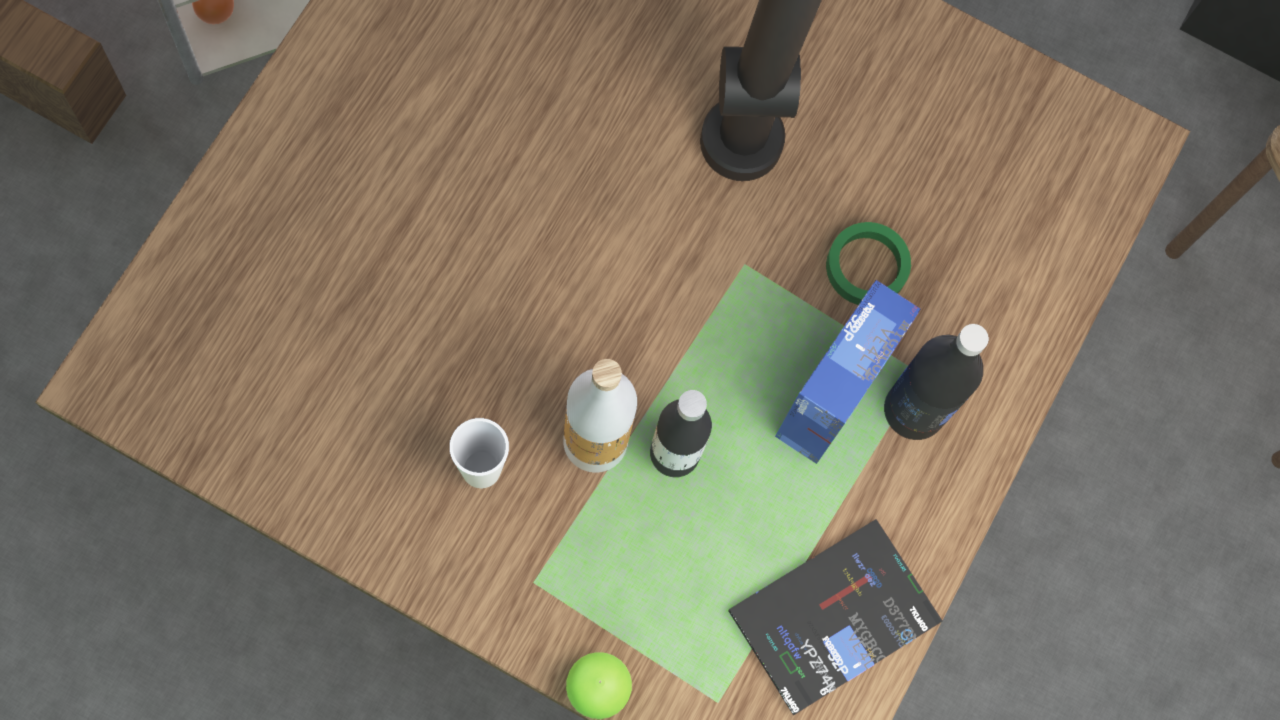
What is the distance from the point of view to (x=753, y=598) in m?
2.14

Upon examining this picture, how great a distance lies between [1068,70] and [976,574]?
876 mm

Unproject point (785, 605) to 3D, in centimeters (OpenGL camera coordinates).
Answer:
(16.8, -28.3, -213.7)

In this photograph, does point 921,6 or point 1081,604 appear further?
point 1081,604

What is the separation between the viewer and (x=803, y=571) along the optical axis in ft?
7.05

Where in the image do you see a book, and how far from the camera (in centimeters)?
[834,616], 213.7 centimeters

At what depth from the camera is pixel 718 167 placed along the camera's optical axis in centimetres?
227.5

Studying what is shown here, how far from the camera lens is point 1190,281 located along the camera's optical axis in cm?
304.4

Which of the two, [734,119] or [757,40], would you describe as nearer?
[757,40]

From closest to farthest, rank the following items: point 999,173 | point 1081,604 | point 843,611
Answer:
point 843,611 < point 999,173 < point 1081,604

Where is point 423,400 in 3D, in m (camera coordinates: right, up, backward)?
(-0.256, -0.048, -2.193)

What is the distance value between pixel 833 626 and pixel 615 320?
447 millimetres

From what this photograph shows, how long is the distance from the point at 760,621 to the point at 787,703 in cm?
9.8

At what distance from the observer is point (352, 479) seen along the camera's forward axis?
2.16 metres

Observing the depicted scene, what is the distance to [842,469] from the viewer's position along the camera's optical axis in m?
2.20

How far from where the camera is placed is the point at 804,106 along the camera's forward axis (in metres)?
2.33

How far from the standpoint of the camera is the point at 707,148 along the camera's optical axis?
226.9 cm

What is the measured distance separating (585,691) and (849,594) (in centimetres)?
33.2
